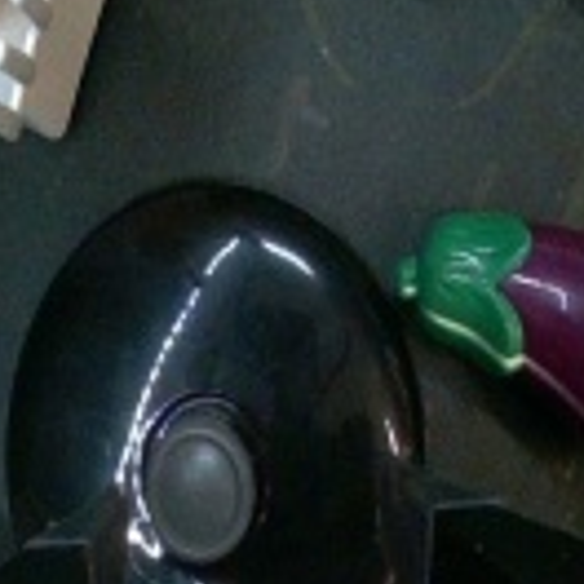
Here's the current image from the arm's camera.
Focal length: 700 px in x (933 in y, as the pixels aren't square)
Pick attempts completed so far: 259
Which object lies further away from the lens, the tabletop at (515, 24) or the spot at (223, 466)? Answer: tabletop
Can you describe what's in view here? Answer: A shiny black rounded object with a grey round button or knob fills much of the lower part of the view. To its right is a glossy purple eggplant with a green cap, and part of a pale object shows in the upper left corner. They are all on a dark, scuffed surface.
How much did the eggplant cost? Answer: I can't tell its price from the photo.
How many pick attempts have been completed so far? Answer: 259 pick attempts.
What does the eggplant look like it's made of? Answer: It looks like glossy, smooth plastic, as a toy would be.
